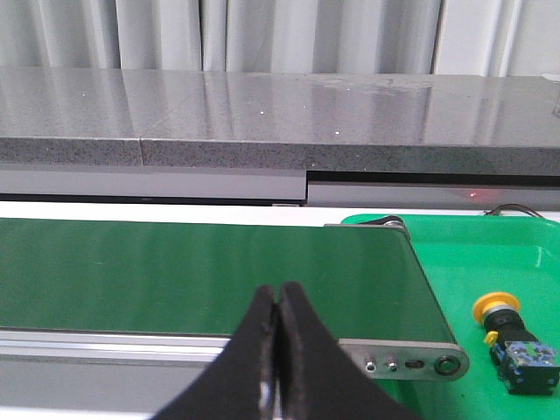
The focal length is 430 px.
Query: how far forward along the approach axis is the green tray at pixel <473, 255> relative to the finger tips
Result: ~34.2 cm
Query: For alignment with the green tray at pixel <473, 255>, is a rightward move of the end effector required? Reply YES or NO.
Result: YES
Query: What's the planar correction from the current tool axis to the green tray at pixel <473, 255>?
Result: 21.7 cm to the right / 16.1 cm down
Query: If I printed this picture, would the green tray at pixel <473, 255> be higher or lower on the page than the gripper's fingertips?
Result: higher
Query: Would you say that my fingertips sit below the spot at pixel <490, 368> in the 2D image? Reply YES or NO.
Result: NO
